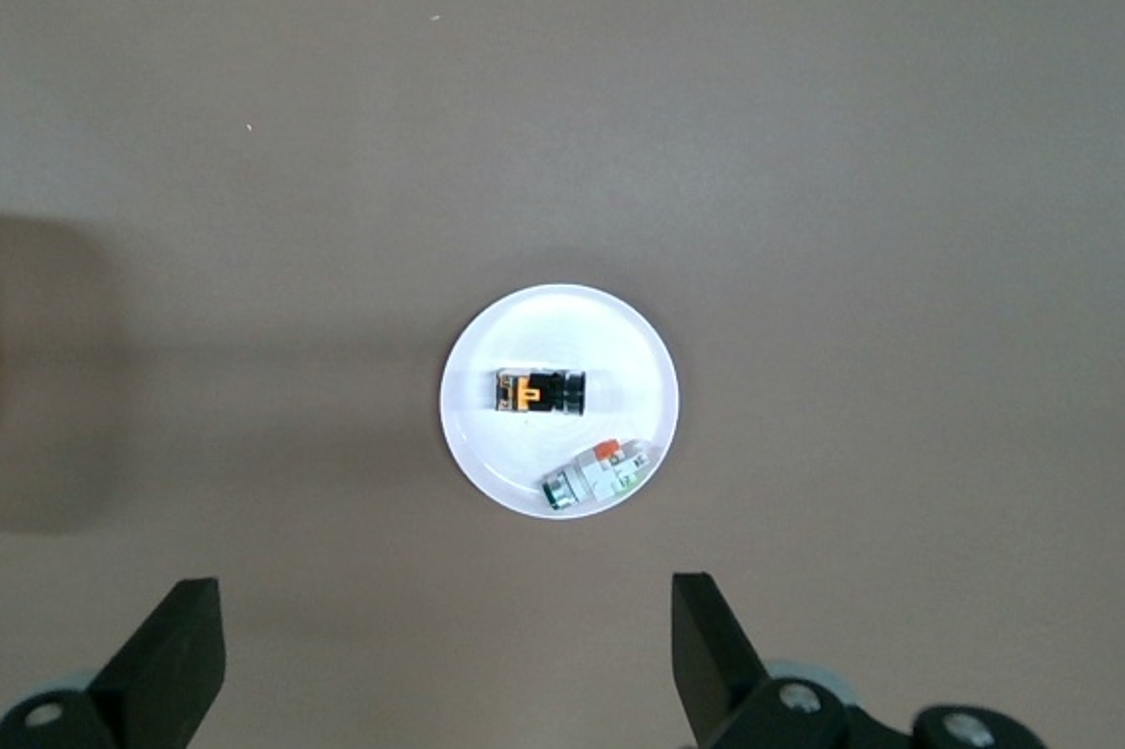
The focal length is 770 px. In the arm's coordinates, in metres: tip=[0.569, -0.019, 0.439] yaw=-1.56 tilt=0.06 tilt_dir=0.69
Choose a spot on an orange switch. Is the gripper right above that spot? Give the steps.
Orange switch: at (542, 392)
Where the gripper would land: (497, 347)
Offset right in the picture ≈ 0.035 m
Offset up in the picture ≈ -0.029 m
Picture right, in the arm's axes = (cos(yaw), sin(yaw)) = (cos(-1.56), sin(-1.56)) = (0.011, -1.000)
Picture up, in the arm's axes = (-sin(yaw), cos(yaw)) = (1.000, 0.011)
Move = offset right · picture right + offset up · picture up = 0.035 · (0.011, -1.000) + (-0.029) · (1.000, 0.011) = (-0.029, -0.035) m
New position = tip + move = (0.569, -0.019) + (-0.029, -0.035) = (0.540, -0.054) m
Length of the move = √((-0.029)² + (-0.035)²) = 0.045 m
Lined up (within 0.02 m)? 0.045 ≥ 0.02, so no
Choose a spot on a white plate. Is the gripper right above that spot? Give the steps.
White plate: at (475, 366)
Where the gripper would land: (497, 347)
Offset right in the picture ≈ -0.017 m
Offset up in the picture ≈ -0.015 m
Picture right, in the arm's axes = (cos(yaw), sin(yaw)) = (cos(-1.56), sin(-1.56)) = (0.011, -1.000)
Picture up, in the arm's axes = (-sin(yaw), cos(yaw)) = (1.000, 0.011)
Move = offset right · picture right + offset up · picture up = -0.017 · (0.011, -1.000) + (-0.015) · (1.000, 0.011) = (-0.015, 0.017) m
New position = tip + move = (0.569, -0.019) + (-0.015, 0.017) = (0.554, -0.002) m
Length of the move = √((-0.015)² + 0.017²) = 0.023 m
Lined up (within 0.02 m)? 0.023 ≥ 0.02, so no
